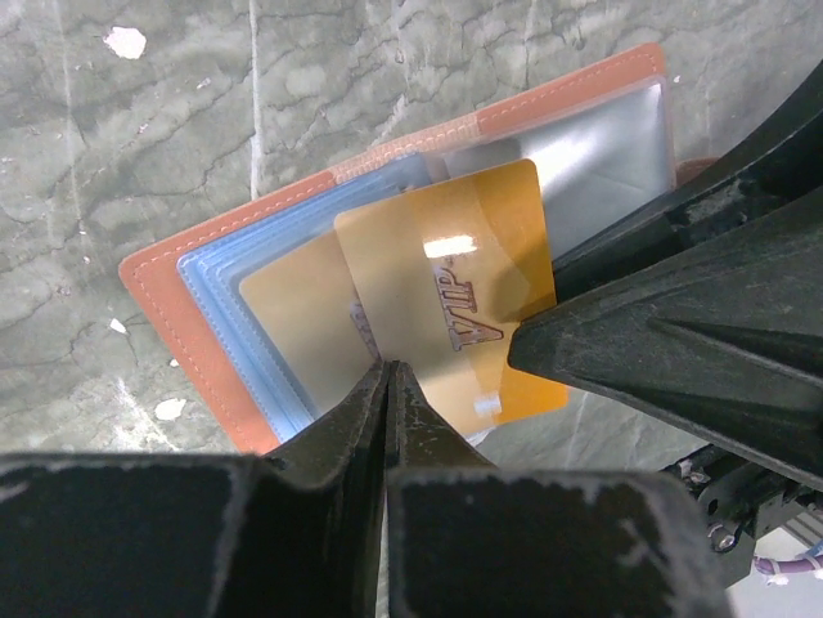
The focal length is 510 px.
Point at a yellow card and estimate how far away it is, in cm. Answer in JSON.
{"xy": [450, 263], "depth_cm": 14.0}
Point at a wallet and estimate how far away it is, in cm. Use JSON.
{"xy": [498, 134], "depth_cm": 14.5}
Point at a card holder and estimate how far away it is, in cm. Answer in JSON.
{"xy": [212, 269], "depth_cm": 12.9}
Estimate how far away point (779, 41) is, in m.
0.172
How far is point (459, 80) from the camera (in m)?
0.139
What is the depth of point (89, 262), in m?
0.124
